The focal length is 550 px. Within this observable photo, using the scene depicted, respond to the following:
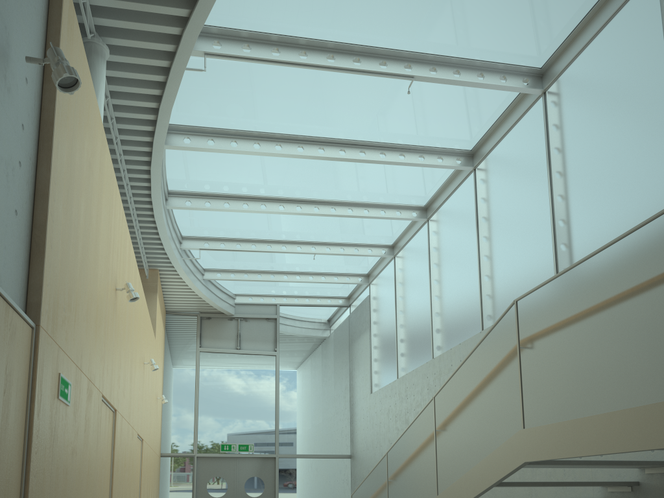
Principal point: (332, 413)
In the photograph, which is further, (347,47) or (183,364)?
(183,364)

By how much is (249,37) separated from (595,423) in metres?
5.24

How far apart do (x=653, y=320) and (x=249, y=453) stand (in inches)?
449

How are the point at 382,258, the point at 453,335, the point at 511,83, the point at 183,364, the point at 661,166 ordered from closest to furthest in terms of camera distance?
1. the point at 661,166
2. the point at 511,83
3. the point at 453,335
4. the point at 382,258
5. the point at 183,364

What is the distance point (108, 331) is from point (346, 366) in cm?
992

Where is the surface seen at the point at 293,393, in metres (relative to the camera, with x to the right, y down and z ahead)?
(-0.99, -0.51, 14.10)

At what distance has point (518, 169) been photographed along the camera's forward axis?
710 centimetres

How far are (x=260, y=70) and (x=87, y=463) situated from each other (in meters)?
4.84

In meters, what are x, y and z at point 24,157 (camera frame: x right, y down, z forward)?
(-1.51, -1.26, 2.71)

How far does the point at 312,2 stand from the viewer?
535 cm

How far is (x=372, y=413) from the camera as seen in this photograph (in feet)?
41.3

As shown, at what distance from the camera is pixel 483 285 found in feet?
25.9

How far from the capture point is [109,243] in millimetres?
4883

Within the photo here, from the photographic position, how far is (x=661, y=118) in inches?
193

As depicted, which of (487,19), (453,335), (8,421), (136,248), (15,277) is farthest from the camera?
(136,248)

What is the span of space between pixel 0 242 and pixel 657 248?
324 centimetres

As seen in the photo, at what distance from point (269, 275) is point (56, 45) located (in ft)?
31.6

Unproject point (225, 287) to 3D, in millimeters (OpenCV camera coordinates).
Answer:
(-2596, -3093, 13487)

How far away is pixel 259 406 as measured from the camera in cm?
1385

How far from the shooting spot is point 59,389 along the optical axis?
3.21 metres

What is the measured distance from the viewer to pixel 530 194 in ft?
22.4

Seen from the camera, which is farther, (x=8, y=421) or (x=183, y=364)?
(x=183, y=364)

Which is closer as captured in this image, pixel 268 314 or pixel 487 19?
pixel 487 19
